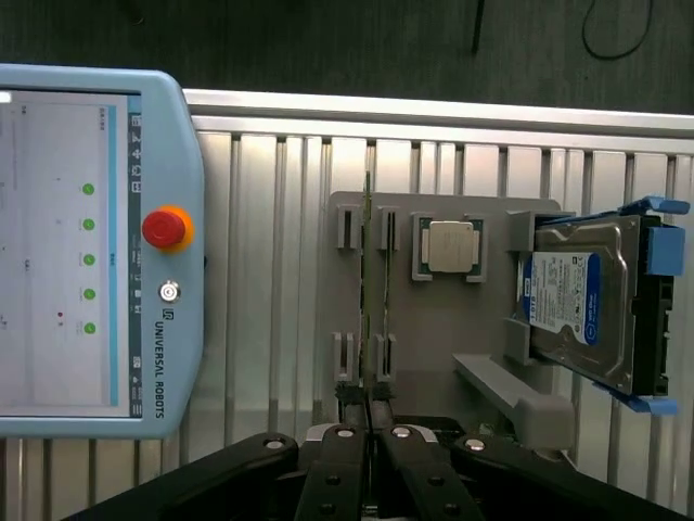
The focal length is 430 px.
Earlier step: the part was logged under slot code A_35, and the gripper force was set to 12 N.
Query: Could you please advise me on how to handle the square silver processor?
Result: Hold it gently by its edges and avoid touching the contacts underneath.
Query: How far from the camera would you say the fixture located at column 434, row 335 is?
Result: 0.379 m.
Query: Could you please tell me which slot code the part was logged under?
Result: Slot code A_35
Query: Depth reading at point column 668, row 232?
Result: Its depth is about 0.228 m.
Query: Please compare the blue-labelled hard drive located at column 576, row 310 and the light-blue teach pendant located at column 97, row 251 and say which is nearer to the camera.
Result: The blue-labelled hard drive is nearer.
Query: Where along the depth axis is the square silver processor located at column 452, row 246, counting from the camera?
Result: Looks like 0.363 m.
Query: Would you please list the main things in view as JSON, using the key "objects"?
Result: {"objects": ["teach pendant", "hard drive", "square silver processor", "thin green board standing on edge", "grey fixture", "ribbed metal table", "black gripper", "black cable"]}
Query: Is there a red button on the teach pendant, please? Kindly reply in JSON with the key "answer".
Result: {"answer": "yes"}
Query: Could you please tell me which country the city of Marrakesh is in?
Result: Marrakesh is in Morocco.
